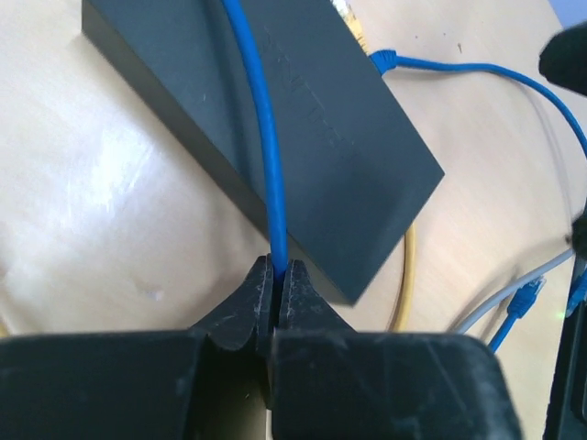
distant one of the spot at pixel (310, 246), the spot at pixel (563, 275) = the spot at pixel (563, 275)
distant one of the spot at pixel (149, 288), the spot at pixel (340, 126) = the spot at pixel (340, 126)
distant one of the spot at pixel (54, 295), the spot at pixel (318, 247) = the spot at pixel (318, 247)
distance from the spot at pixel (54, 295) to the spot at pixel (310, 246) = 3.6 inches
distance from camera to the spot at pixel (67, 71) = 5.0 inches
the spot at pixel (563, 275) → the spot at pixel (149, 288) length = 14.7 inches
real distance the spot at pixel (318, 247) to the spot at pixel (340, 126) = 2.2 inches
